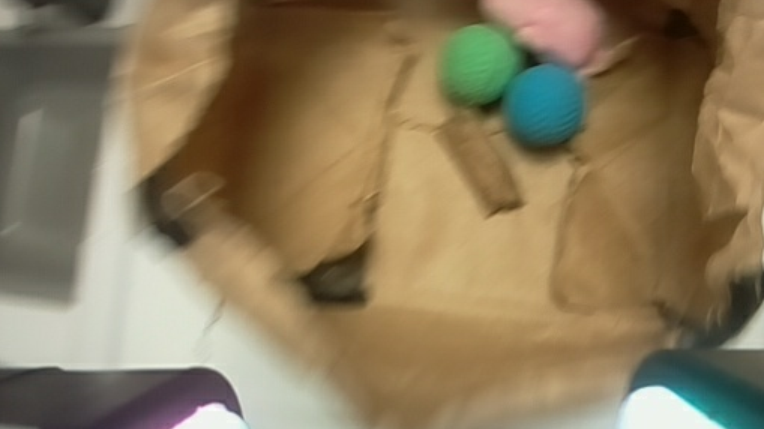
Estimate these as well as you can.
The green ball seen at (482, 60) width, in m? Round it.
Somewhere near 0.04 m.

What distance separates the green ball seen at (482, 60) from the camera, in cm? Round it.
The depth is 24 cm.

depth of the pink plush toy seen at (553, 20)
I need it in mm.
235 mm or so.

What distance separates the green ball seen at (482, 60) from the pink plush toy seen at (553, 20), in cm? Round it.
Just about 4 cm.

